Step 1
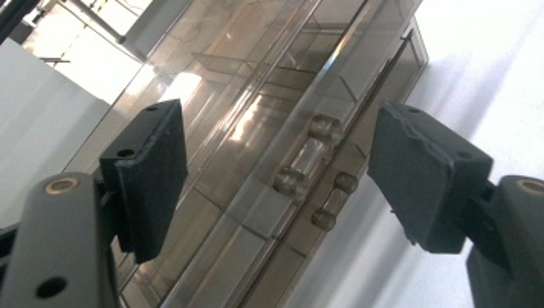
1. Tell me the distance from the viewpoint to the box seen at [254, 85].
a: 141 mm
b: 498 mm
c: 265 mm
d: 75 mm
a
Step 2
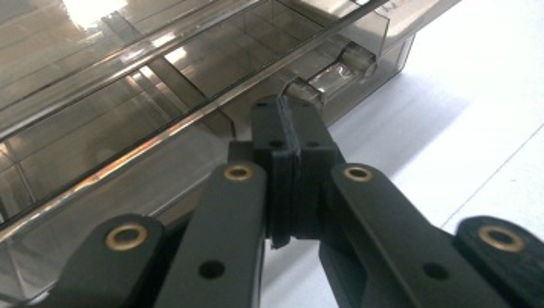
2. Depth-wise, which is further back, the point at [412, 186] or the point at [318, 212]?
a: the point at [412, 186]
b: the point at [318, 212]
a
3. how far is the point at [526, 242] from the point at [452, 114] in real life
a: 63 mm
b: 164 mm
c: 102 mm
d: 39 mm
b
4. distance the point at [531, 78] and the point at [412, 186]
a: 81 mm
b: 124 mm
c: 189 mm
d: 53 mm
b
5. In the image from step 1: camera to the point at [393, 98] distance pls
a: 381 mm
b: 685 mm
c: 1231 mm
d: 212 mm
d
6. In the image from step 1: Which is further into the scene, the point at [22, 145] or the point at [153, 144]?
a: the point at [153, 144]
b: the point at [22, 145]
b
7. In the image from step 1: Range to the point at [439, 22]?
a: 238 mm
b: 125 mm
a
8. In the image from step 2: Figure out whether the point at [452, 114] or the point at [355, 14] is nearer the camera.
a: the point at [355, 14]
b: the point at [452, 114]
a
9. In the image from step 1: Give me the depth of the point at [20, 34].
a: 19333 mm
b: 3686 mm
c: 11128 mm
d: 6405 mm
b
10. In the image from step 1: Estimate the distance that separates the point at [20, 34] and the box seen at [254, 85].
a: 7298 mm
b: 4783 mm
b
